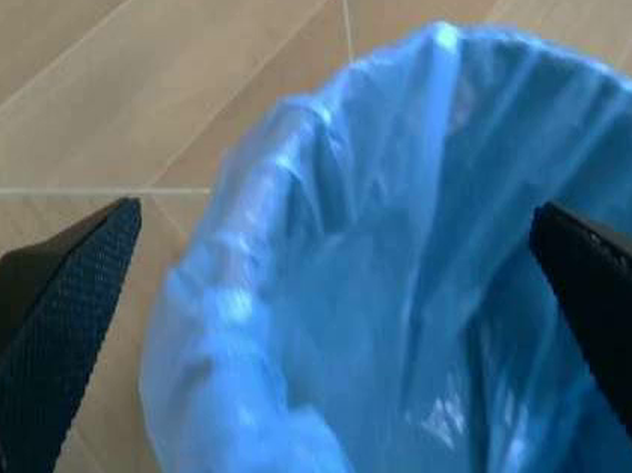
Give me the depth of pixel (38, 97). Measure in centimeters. 45.1
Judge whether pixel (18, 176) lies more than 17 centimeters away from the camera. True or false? true
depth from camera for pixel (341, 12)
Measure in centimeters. 54.6
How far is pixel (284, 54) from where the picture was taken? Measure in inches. 20.3
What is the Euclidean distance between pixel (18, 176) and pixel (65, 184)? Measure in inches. 1.6
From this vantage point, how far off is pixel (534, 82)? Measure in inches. 9.3
